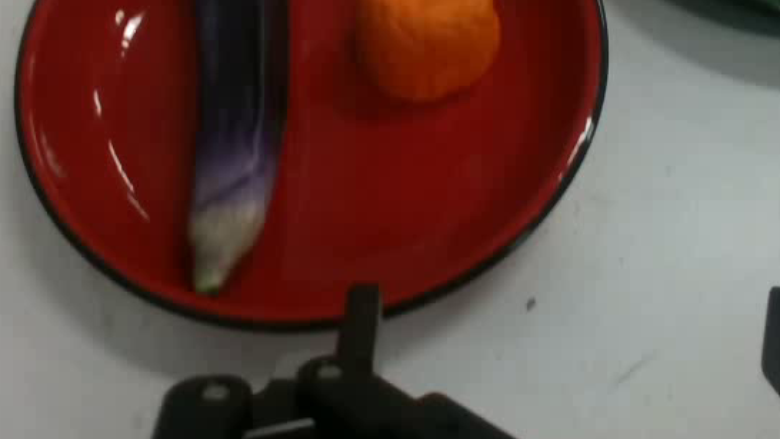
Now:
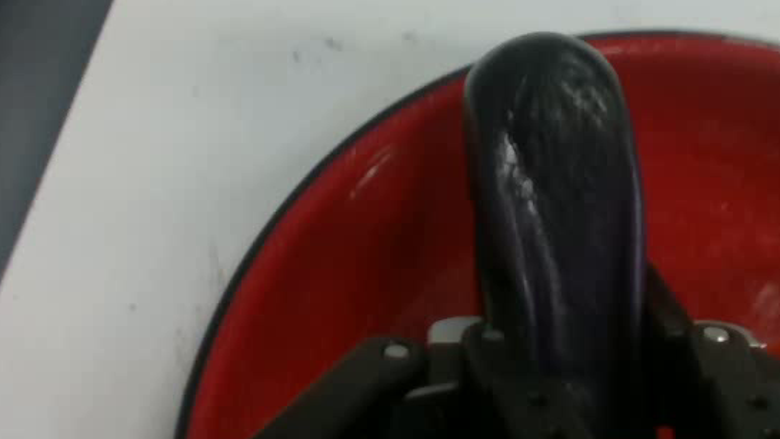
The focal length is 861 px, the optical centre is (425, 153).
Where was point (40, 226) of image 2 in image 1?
out of view
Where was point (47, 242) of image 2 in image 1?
out of view
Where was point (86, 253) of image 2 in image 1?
out of view
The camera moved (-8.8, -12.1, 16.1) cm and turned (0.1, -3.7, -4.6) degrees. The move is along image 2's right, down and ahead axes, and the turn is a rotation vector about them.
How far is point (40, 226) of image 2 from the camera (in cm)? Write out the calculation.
In image 1: out of view, so can't triangulate
Depth by eye ≈ 27.7 cm
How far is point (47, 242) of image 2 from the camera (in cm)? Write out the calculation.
In image 1: out of view, so can't triangulate
Depth by eye ≈ 27.4 cm
